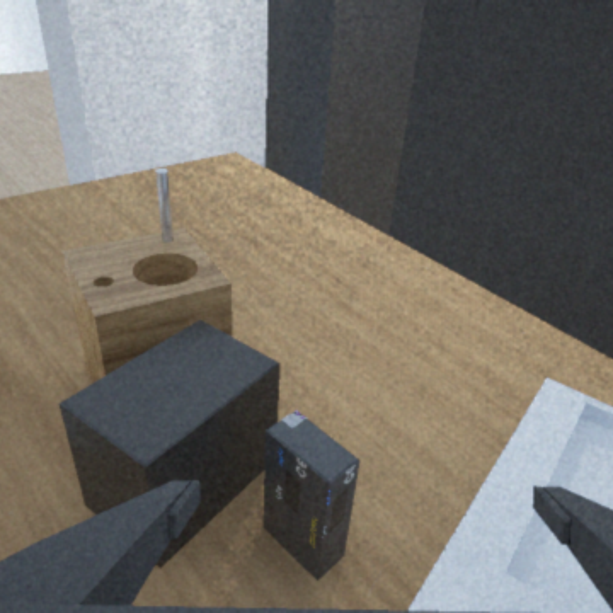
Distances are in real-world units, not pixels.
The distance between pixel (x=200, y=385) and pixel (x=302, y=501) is 63 millimetres.
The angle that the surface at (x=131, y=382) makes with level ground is 0°.
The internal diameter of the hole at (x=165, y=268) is 32 millimetres.
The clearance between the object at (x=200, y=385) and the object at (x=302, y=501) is 21 millimetres.
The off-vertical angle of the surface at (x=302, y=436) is 90°.
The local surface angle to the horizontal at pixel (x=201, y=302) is 90°.
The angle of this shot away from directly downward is 55°.
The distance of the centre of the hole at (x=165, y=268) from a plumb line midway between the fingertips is 174 millimetres.
